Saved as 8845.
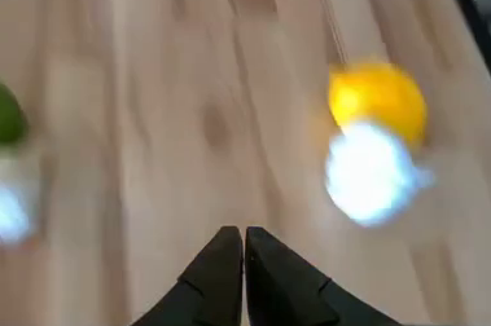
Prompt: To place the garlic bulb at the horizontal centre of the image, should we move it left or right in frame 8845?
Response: left

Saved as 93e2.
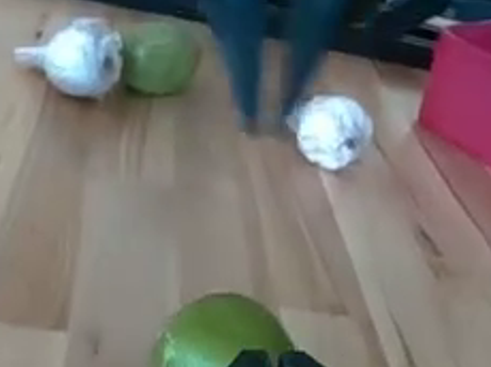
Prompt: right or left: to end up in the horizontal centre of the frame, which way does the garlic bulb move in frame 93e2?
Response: right

